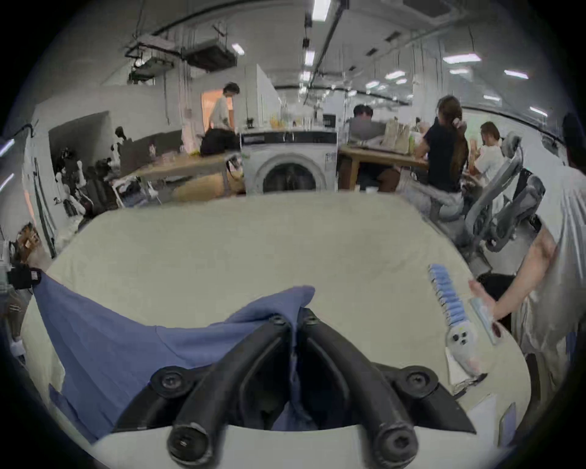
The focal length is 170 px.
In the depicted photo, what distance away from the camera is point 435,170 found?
0.83 m

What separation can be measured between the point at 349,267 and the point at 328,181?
79.4 centimetres

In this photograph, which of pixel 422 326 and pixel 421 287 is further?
pixel 421 287

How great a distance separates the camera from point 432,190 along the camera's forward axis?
73.7cm

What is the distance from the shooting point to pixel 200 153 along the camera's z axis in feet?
2.88

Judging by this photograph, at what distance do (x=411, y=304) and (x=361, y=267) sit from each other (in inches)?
5.80

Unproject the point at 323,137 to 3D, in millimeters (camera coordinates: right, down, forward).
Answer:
(176, -564, 899)

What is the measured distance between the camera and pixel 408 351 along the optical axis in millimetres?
214

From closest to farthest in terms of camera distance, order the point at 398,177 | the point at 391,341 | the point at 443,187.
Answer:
the point at 391,341, the point at 443,187, the point at 398,177

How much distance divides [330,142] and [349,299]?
900 mm

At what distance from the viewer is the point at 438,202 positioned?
677mm

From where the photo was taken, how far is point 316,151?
3.093ft

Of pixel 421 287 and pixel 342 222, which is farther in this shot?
pixel 342 222

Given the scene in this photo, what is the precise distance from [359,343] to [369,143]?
1063 millimetres

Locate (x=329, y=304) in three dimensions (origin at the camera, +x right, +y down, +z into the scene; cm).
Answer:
(7.0, 13.4, 31.4)

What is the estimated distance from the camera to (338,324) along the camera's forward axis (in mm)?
277

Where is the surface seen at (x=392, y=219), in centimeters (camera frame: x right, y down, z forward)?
(37.3, -5.8, 58.6)

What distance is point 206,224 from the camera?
569 millimetres

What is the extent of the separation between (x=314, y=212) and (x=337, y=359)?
0.58 metres

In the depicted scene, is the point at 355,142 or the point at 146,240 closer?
the point at 146,240

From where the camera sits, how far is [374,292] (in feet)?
1.08

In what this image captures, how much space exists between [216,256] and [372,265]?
0.40 meters

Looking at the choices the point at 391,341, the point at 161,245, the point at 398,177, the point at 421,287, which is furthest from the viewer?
the point at 398,177
